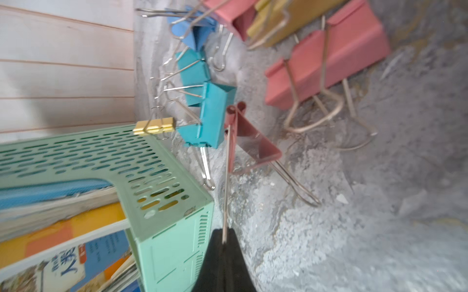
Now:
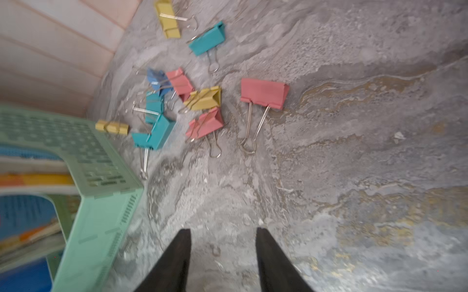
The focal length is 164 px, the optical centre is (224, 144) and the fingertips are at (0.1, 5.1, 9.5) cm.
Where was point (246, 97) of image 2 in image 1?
out of view
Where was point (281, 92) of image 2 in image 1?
out of view
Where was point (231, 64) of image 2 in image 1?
out of view
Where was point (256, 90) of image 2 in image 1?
out of view
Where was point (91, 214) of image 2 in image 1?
[157, 254]
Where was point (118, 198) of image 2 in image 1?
[184, 224]
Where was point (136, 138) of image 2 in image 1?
[185, 135]
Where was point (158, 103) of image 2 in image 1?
[198, 65]
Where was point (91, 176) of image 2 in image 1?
[145, 199]
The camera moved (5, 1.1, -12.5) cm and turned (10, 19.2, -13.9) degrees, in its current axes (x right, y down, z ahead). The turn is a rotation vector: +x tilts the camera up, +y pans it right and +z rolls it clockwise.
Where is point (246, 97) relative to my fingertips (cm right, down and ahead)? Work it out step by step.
Same point in image 1: out of view, so can't triangulate
Depth ~ 19.9 cm
Right of the camera ~ 2.6 cm
Down from the camera ~ -5.2 cm
Offset = (right, down, depth) - fingertips = (2.6, -5.2, 19.9) - (0.1, 5.1, 9.5) = (2.5, -10.3, 10.4) cm
Is that point where the fingertips would close? no
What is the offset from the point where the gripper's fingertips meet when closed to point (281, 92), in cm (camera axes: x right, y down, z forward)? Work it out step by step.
Same point in image 1: out of view, so can't triangulate
Depth ~ 17.0 cm
Right of the camera ~ 5.9 cm
Down from the camera ~ -5.0 cm
Offset = (right, down, depth) - fingertips = (5.9, -5.0, 17.0) - (0.1, 5.1, 9.5) = (5.8, -10.1, 7.5) cm
Is that point where the fingertips would close? no
